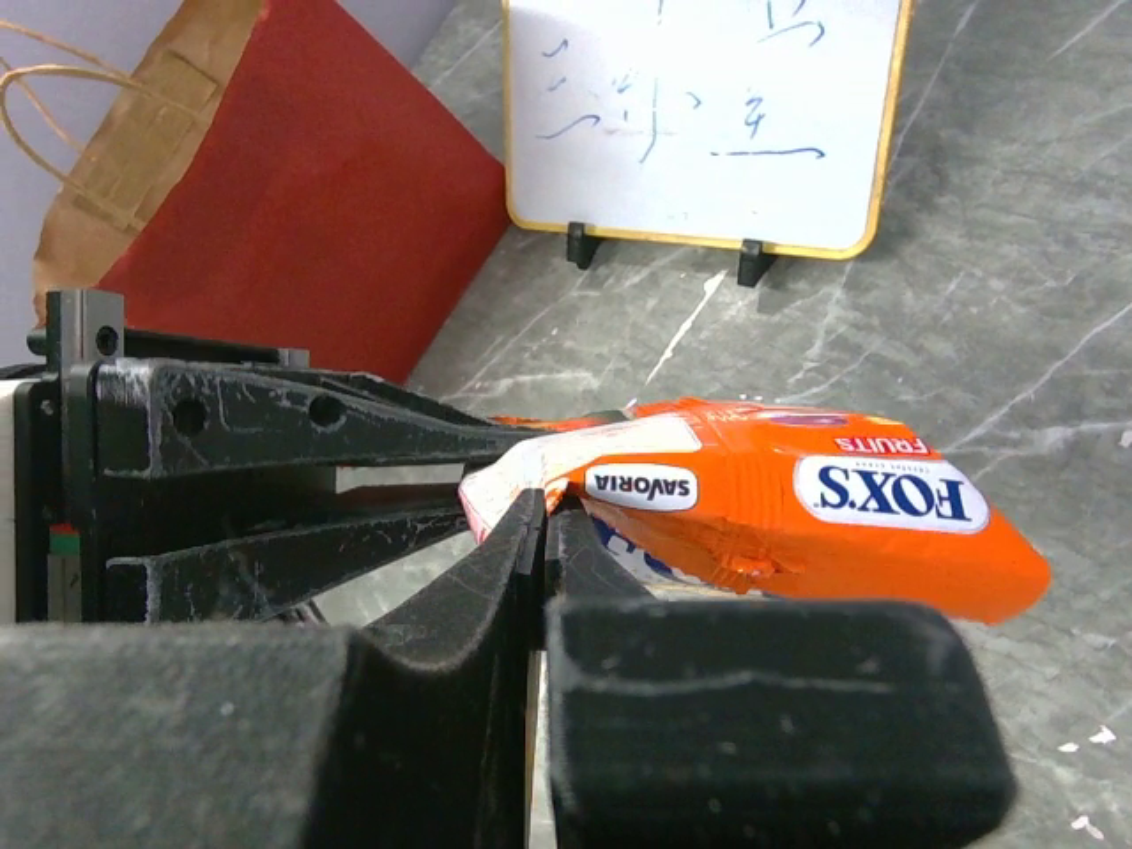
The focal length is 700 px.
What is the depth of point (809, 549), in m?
0.143
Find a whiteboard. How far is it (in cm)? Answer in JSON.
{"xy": [713, 122], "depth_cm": 46.1}
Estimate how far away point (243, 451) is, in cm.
15.1
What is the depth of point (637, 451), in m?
0.147
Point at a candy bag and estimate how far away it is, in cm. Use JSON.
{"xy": [796, 503], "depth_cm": 14.2}
